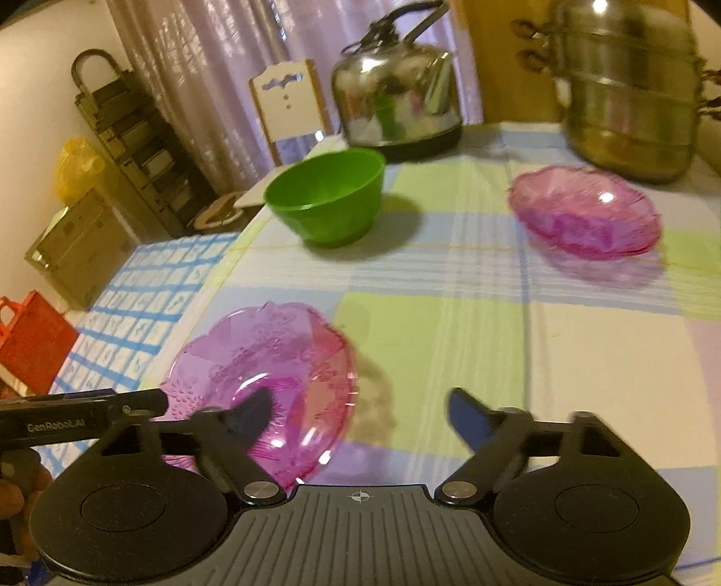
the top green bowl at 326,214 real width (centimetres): 12
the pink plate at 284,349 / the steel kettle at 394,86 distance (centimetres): 41
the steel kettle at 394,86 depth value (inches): 17
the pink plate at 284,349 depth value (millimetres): 285
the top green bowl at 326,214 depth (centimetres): 34
